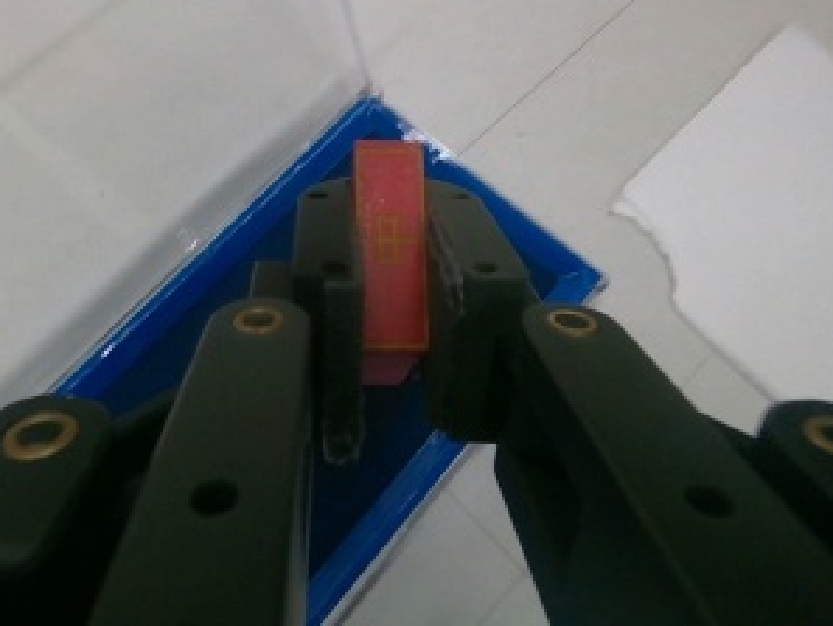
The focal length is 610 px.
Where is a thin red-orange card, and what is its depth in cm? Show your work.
Pixel: (391, 254)
Endpoints: (387, 141), (393, 382)
Apparent span = sqrt((393 - 387)^2 + (382 - 141)^2) = 241 px
Real span ≈ 4.3 cm
Depth = focal length * real span / apparent span = 610 * 4.3 / 241 = 10.9 cm
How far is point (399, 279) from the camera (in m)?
0.10
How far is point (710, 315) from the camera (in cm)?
17.3
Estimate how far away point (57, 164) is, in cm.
18.3
